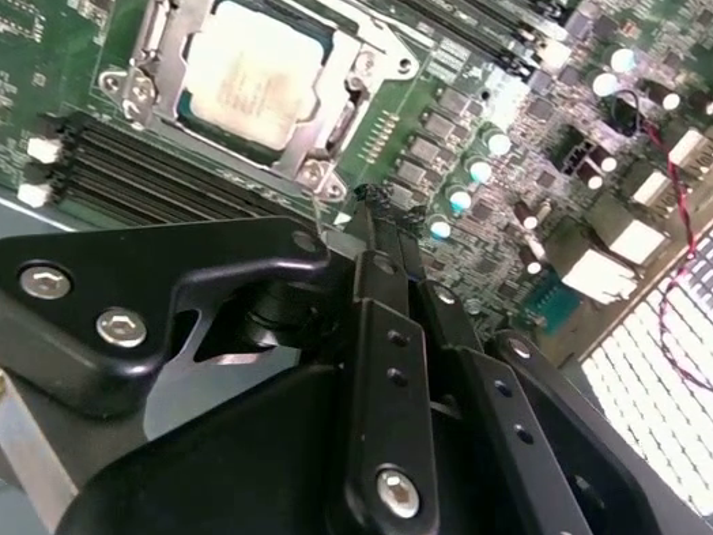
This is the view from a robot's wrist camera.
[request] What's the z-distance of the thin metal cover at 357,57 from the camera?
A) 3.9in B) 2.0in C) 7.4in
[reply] C
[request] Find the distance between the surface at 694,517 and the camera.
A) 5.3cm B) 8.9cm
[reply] B
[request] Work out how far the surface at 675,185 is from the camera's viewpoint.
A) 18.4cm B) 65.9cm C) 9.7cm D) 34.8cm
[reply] A
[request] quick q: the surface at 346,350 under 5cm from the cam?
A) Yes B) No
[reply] B
